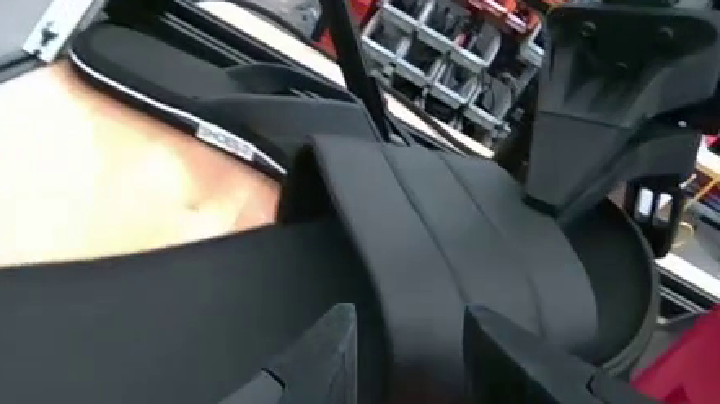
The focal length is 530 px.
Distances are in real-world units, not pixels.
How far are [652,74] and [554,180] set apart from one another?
47 mm

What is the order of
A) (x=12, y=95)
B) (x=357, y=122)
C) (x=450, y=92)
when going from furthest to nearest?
(x=450, y=92)
(x=357, y=122)
(x=12, y=95)

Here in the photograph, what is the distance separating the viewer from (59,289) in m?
0.198

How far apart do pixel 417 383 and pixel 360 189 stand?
0.055 meters

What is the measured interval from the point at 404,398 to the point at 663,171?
0.145m

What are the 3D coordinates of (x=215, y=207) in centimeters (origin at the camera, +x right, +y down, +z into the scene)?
(-8.6, 0.4, 31.8)

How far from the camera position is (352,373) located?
0.088 meters

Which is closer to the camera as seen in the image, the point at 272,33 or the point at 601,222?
the point at 601,222

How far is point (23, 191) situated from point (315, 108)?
0.175 metres

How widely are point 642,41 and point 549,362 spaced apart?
14.4 centimetres

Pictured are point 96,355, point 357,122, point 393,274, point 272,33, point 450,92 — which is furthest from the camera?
point 450,92

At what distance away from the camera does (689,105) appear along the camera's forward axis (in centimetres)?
19.9

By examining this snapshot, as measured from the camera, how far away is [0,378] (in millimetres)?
168

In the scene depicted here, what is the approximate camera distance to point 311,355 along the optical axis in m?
0.079

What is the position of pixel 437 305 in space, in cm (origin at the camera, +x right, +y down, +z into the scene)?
(1.9, 2.6, 13.1)

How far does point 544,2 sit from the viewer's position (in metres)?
1.913

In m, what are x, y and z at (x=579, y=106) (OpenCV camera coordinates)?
(0.074, -0.032, 0.183)

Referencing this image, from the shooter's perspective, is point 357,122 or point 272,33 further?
point 272,33

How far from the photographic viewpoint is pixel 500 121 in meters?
2.083

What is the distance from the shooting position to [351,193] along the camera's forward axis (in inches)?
5.86

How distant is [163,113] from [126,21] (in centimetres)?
12.7

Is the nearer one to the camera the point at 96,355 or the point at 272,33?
the point at 96,355

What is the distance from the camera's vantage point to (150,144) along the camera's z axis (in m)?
0.335
